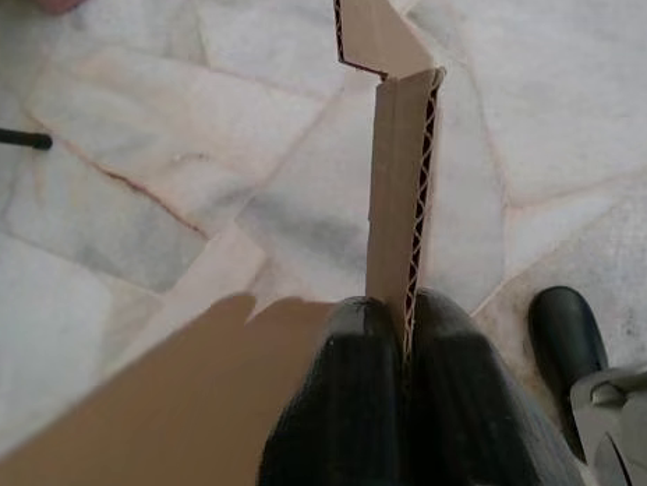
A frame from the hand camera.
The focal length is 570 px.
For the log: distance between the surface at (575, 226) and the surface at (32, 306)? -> 75.6 centimetres
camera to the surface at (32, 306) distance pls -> 84.6 centimetres
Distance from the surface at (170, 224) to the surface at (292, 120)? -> 22.3 centimetres
